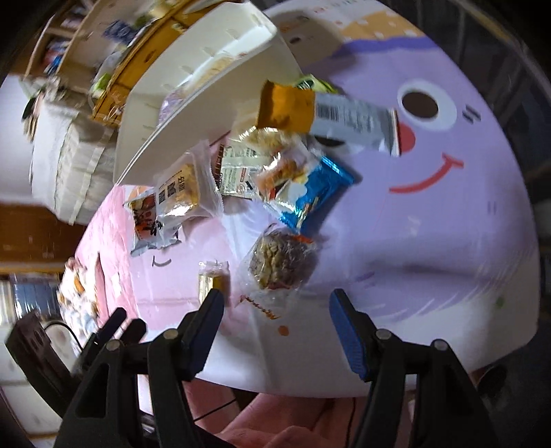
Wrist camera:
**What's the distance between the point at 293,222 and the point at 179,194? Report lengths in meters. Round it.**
0.14 meters

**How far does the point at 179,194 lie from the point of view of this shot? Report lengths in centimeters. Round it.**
23 centimeters

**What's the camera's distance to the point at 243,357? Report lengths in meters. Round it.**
0.23 meters

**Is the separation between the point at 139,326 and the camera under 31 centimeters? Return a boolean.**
true

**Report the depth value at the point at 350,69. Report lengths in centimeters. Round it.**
18 centimeters

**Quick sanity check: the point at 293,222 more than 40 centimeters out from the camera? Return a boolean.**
false

